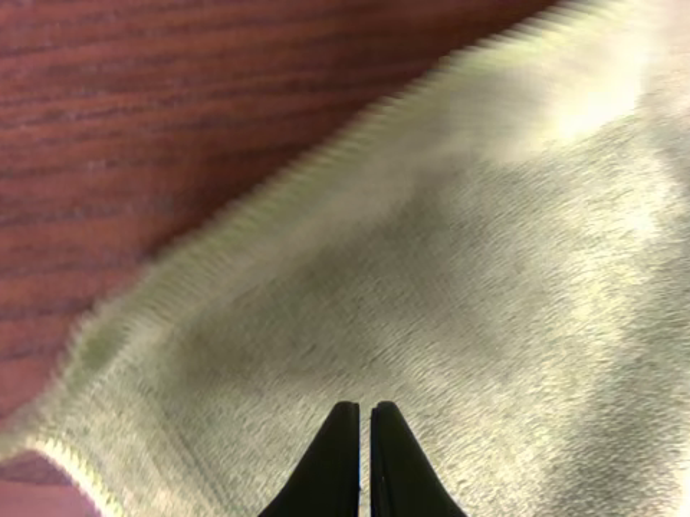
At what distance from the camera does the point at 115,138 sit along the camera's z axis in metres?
0.12

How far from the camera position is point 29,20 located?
0.11 metres

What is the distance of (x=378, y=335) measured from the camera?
4.50 inches

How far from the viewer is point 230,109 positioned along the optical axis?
0.12m

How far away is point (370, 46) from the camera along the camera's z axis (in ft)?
0.39

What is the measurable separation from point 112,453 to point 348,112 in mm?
102

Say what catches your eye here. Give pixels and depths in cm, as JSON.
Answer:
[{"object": "green cloth", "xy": [502, 259], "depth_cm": 11.7}]

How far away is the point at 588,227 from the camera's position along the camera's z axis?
0.12 m

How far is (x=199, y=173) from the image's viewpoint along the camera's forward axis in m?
0.12

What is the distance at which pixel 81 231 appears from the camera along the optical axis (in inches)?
4.52

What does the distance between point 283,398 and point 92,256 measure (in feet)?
0.19

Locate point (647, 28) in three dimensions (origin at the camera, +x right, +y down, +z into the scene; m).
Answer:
(0.084, -0.064, 0.126)

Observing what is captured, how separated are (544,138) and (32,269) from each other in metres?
0.13

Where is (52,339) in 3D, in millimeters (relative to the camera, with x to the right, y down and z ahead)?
(-71, 20, 115)
